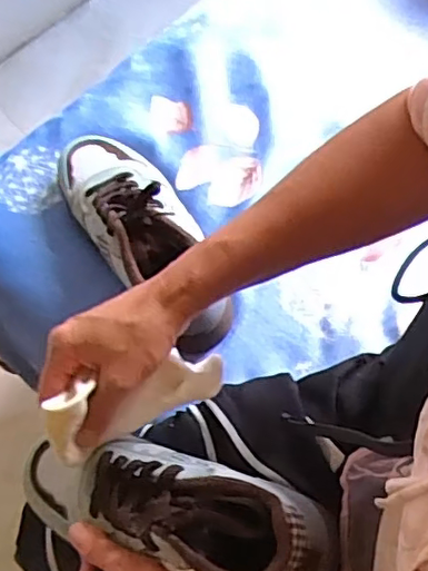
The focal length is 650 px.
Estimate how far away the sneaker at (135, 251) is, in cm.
65.4
